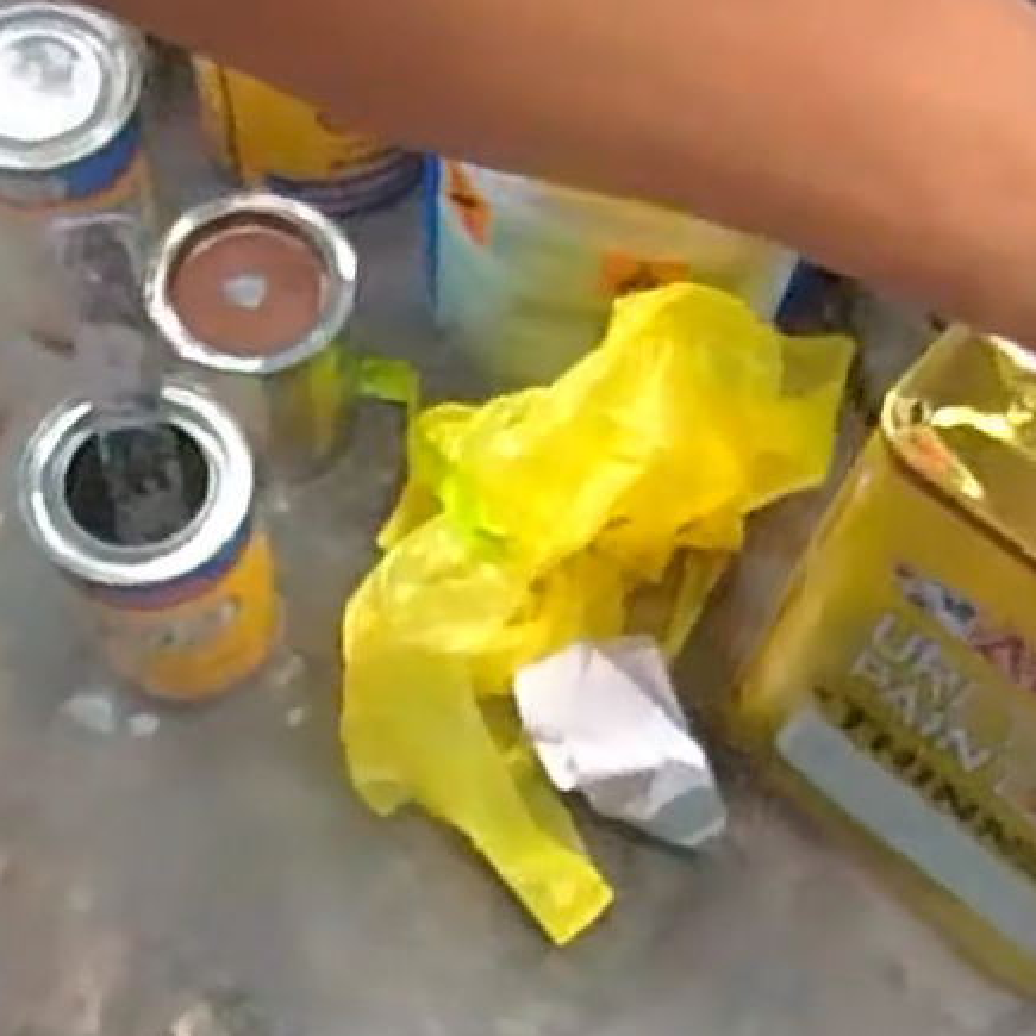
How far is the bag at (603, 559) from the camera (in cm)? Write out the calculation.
Opposite edges: (847, 339), (548, 940)
True size: about 24.5 cm
Size in the image = sqrt((847 - 548)^2 + (940 - 339)^2) = 671 px
Focal length: about 1640 px
Depth = focal length * true size / size in the image = 1640 * 24.5 / 671 = 59.9 cm
